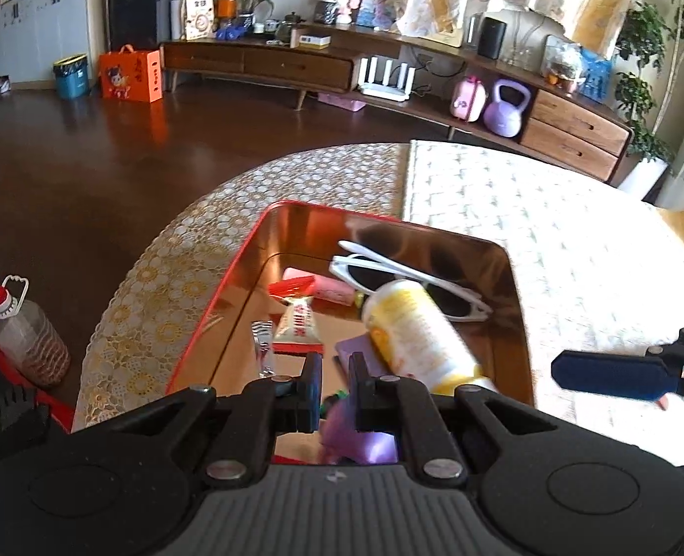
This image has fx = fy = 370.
What's the length of the vector from the spot at column 224, row 287 to the spot at pixel column 135, row 117, in cm? No need to be exact. Tell me briefly. Answer: Roughly 196 centimetres in a straight line.
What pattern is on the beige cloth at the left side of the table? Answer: Lacy flowers
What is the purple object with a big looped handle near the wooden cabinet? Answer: It is a kettlebell.
What distance is the spot at column 224, row 287 from the camera at, in cm? No need to be exact. Tell me briefly. Answer: It's about 21 centimetres away.
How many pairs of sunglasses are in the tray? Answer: One pair
From the camera, how far is the spot at pixel column 59, row 218, in cm? No need to be exact. Tell me briefly. Answer: Its depth is about 105 centimetres.
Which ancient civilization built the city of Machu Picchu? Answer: The Inca
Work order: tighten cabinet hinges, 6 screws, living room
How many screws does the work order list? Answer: 6 screws
Depth order question: does the spot at pixel column 556, row 191 come after the spot at pixel column 89, row 413 going away from the camera? Answer: Yes
